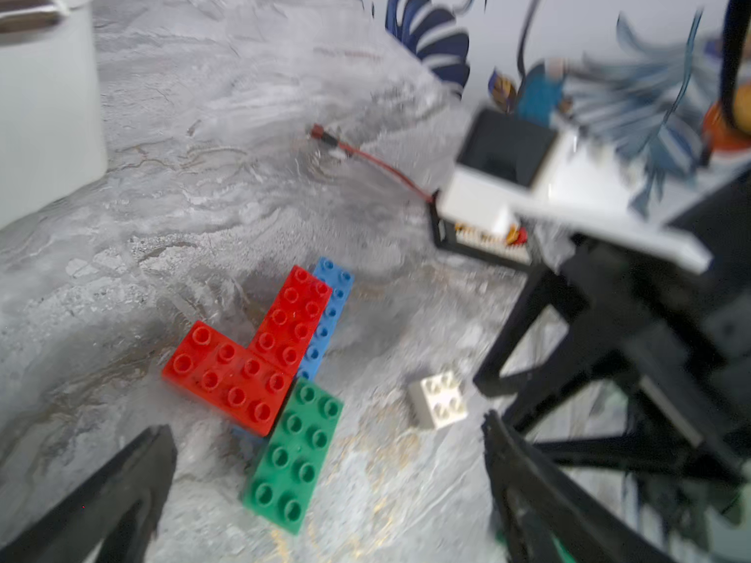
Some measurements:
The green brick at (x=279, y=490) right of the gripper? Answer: no
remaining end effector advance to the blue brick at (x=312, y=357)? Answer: 10.3 centimetres in the pointing direction.
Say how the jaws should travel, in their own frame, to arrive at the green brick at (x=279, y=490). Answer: You'd move 2.5 centimetres to the left, 8.1 centimetres down and 3.4 centimetres forward.
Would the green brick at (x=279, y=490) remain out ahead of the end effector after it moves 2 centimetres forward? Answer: yes
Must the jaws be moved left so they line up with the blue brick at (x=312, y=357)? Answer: yes
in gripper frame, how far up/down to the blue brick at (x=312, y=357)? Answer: In the gripper's frame, the vertical correction needed to align with the blue brick at (x=312, y=357) is 6.3 centimetres down.
